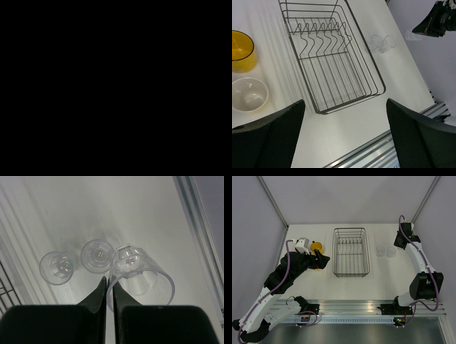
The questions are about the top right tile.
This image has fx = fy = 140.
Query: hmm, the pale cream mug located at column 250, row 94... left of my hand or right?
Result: Left!
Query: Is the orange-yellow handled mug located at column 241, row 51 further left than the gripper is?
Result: yes
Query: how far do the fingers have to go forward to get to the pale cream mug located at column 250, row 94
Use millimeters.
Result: The pale cream mug located at column 250, row 94 is 145 millimeters ahead.
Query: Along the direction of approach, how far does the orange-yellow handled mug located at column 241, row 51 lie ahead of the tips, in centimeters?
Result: 26.0 centimeters along the approach axis.
